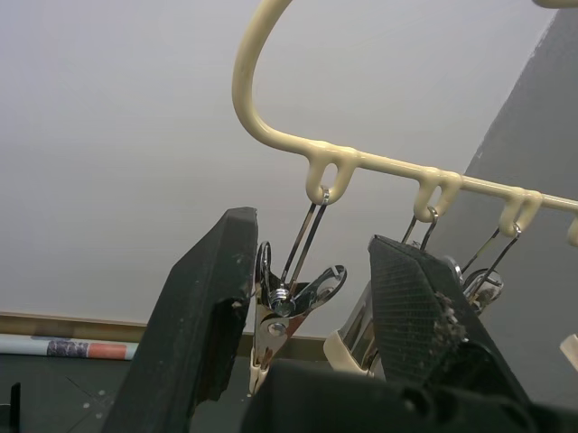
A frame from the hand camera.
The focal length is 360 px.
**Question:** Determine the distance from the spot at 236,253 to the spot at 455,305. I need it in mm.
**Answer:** ~45 millimeters

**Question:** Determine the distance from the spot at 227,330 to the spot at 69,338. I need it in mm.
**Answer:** ~1022 millimeters

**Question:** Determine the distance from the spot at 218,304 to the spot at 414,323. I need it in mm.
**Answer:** ~42 millimeters

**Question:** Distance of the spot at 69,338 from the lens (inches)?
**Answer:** ~34.9 inches

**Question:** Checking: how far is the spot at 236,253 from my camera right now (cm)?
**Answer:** ~7.5 centimeters

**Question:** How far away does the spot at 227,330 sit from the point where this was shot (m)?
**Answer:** ~0.066 meters

